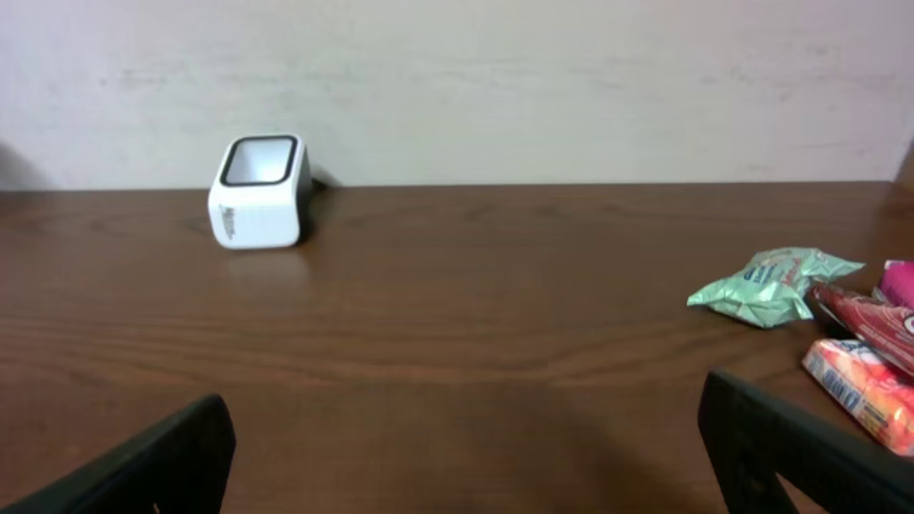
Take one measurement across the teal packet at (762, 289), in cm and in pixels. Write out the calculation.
Physical span ≈ 13.0 cm
Opposite edges: (692, 305), (855, 270)
Span in the image = √((855 - 692)² + (305 - 270)²) = 167 px
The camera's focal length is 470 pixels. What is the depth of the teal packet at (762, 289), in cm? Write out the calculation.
Depth = focal length · physical span / span in the image = 470 · 13.0 / 167 = 36.6 cm
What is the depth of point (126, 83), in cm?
53.9
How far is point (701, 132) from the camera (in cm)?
55.7
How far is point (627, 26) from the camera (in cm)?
49.2
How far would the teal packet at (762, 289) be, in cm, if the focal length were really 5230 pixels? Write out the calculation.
Depth = focal length · physical span / span in the image = 5230 · 13.0 / 167 = 407.1 cm
